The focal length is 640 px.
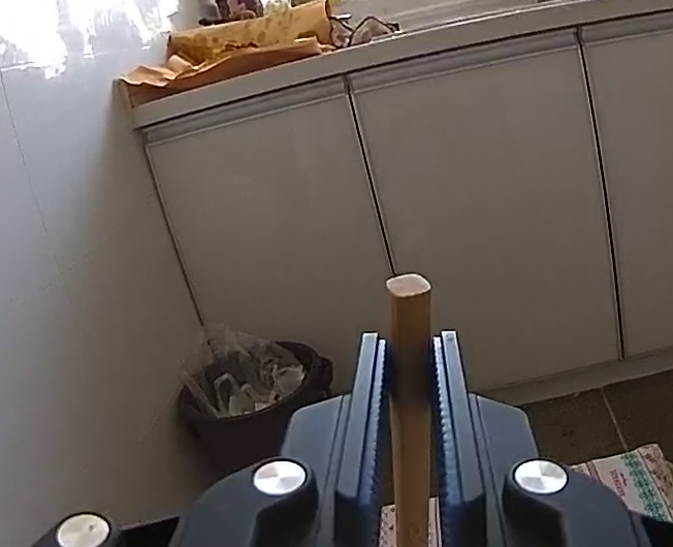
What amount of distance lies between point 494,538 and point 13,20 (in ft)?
3.078

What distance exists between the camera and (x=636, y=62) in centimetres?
94.8

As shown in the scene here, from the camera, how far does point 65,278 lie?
0.851 meters

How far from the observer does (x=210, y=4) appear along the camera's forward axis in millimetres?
1568

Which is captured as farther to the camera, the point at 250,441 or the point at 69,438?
the point at 250,441

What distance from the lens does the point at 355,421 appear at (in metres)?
0.099

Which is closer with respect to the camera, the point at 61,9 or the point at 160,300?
the point at 61,9

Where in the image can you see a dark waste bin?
[248,403]

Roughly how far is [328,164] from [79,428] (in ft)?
1.969

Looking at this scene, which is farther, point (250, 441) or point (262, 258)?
point (262, 258)

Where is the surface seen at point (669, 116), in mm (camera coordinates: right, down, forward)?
(575, -265, 973)

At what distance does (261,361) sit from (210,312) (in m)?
0.156

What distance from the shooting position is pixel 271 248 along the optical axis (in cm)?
117.1

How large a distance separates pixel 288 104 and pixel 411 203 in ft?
0.898

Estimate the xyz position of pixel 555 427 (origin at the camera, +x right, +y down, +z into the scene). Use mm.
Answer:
(417, 309, 1165)

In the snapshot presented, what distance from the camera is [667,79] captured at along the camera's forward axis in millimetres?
949

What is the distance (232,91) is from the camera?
105.1 cm

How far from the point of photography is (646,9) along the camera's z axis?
90.8cm
